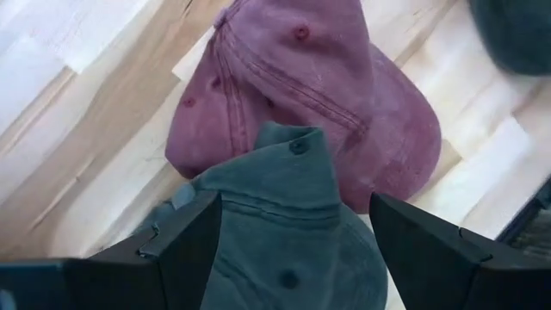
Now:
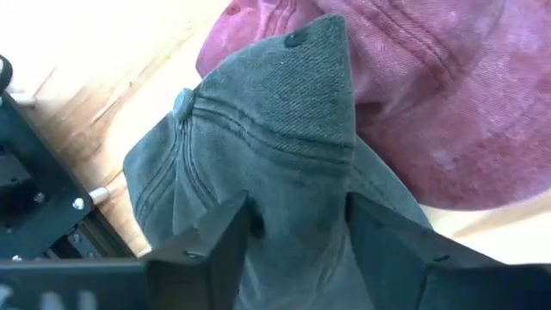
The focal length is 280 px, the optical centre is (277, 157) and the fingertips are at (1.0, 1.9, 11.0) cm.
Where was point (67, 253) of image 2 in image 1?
out of view
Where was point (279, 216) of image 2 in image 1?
[310, 264]
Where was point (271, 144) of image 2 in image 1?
[298, 217]
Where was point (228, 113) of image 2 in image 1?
[238, 199]
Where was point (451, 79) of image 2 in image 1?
[363, 134]
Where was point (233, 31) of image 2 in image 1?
[199, 121]
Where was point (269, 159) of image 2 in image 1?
[297, 228]
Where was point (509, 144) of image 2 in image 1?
[399, 164]
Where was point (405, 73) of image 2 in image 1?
[340, 138]
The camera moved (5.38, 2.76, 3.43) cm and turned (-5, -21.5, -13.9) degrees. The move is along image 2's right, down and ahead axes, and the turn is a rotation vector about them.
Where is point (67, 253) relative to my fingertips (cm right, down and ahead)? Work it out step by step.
Match in image 1: out of view, so can't triangulate
Estimated depth: about 24.1 cm
Right of the camera: about -18.3 cm
Down from the camera: about 8.4 cm
Offset = (right, down, depth) - fingertips = (-18.3, 8.4, 24.1) - (1.0, 1.9, 11.0) = (-19.3, 6.5, 13.1) cm
Is that point where the fingertips would close? no
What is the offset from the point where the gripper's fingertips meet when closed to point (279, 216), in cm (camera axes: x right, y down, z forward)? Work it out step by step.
Match in image 1: (310, 264)
Lens distortion: small
With the camera's turn undone = (310, 264) rotated by (5, 21.5, 13.9) degrees = (396, 265)
Parallax in x = 396 - 279 = 117 px
Pixels from centre = 396 - 277 = 119 px
Depth = (focal length * move right - pixels from centre * move ahead) / parallax = (280 * 5.38 - 119 * 3.43) / 117 = (1506.4 - 408.17) / 117 = 1098.23 / 117 = 9.4 cm
Right of the camera = (x - centre x) * depth / focal length = (279 - 277) * 9.4 / 280 = 0.1 cm
Down from the camera = (y - centre y) * depth / focal length = (216 - 157) * 9.4 / 280 = 2.0 cm
Offset = (right, down, depth) - fingertips = (0.1, 2.0, 9.4) - (1.0, 1.9, 11.0) = (-0.9, 0.1, -1.6) cm
Is that point where the fingertips would close? yes
